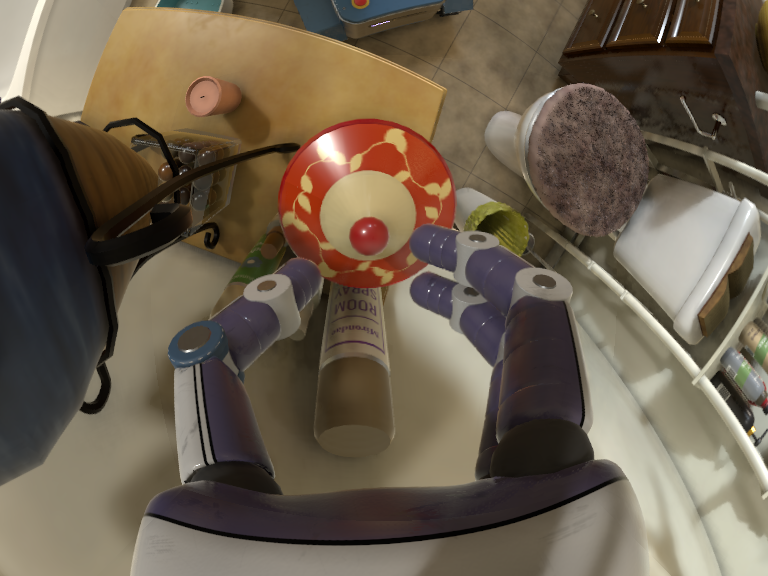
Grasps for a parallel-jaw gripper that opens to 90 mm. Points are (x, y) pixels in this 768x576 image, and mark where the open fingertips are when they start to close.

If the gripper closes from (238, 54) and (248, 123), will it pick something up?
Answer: No

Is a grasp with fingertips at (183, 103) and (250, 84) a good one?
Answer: Yes

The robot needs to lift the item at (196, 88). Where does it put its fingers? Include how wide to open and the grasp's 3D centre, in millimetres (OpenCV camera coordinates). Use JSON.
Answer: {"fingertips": [[210, 125], [221, 69]], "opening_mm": 66, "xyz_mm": [-188, -213, 246]}

